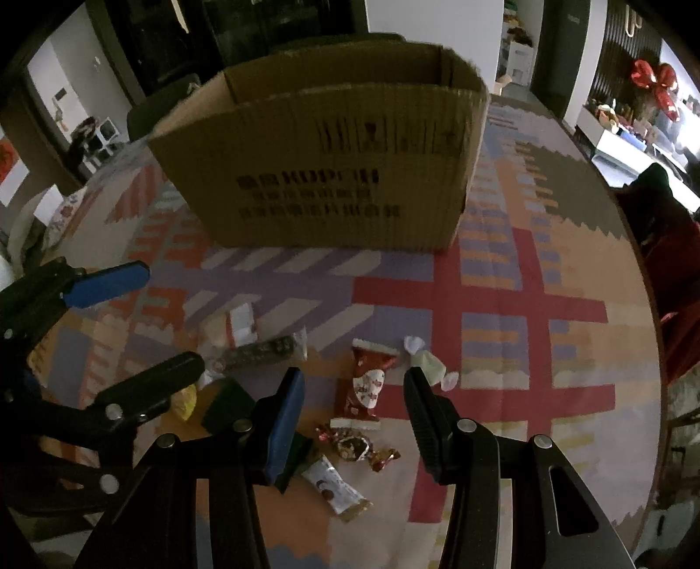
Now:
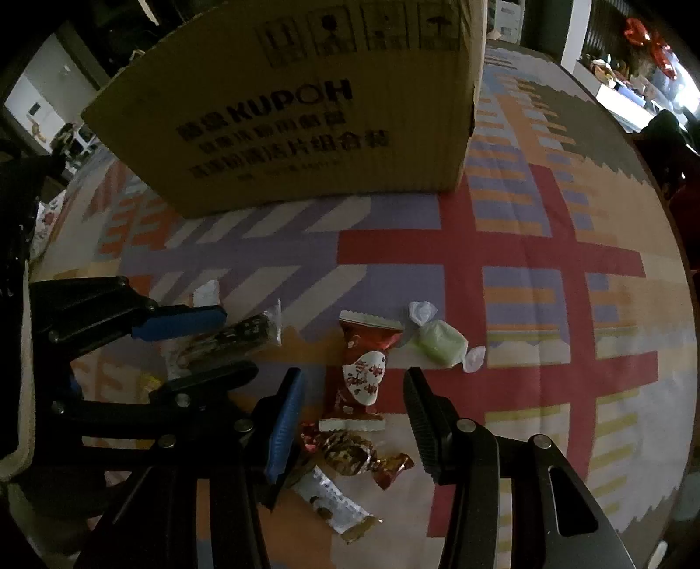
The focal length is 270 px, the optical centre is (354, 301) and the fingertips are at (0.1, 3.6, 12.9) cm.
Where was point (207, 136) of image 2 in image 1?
[260, 189]
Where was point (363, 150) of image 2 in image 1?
[380, 218]
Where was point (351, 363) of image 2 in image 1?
[359, 377]
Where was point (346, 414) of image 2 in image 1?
[353, 414]
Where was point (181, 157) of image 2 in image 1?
[234, 199]
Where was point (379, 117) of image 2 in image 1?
[396, 197]
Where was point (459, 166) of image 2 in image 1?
[451, 234]
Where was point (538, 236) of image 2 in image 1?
[510, 289]
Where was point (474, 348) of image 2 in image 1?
[450, 373]
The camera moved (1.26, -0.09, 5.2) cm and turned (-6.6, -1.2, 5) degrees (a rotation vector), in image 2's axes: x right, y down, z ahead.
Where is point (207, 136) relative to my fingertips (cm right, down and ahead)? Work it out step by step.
In image 1: (260, 189)
Lens distortion: too large to triangulate
Estimated depth ~ 11.8 cm
Right of the camera ~ -8.5 cm
Down from the camera ~ -9.6 cm
From the fingertips = (right, down, depth) - fingertips = (-8.5, -9.6, 11.8) - (0.1, 3.6, 12.9) = (-8.6, -13.2, -1.1) cm
If I closed now, would that point be between the fingertips? no
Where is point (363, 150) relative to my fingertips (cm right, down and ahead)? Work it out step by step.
In image 1: (380, 218)
Lens distortion: too large to triangulate
Estimated depth ~ 13.7 cm
Right of the camera ~ 0.5 cm
Down from the camera ~ -8.6 cm
From the fingertips = (right, down, depth) - fingertips = (0.5, -8.6, 13.7) - (0.1, 3.6, 12.9) = (0.4, -12.2, 0.8) cm
If I closed now, would that point be between the fingertips? no
